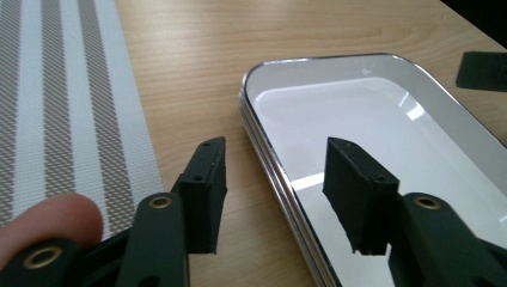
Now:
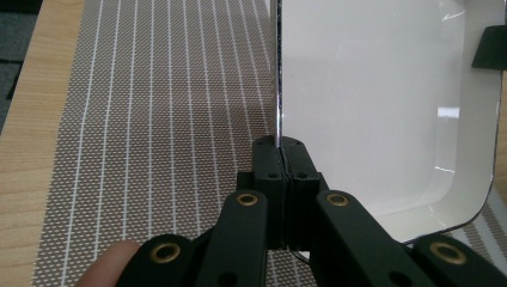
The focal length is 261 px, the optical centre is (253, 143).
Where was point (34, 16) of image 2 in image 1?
out of view
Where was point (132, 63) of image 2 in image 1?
out of view
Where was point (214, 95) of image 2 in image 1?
out of view
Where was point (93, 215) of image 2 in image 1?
out of view
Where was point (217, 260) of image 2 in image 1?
on the gripper
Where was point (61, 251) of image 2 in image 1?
out of view
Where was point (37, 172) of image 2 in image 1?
out of view
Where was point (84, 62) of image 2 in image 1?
out of view
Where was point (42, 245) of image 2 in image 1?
out of view
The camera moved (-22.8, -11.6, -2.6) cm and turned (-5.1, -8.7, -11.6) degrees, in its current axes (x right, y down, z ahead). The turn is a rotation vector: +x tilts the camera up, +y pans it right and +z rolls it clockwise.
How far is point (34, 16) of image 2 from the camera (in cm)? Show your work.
In image 1: out of view, so can't triangulate
Depth by eye ~ 93.9 cm
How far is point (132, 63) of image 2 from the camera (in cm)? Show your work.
In image 1: out of view, so can't triangulate
Depth by eye ~ 18.2 cm
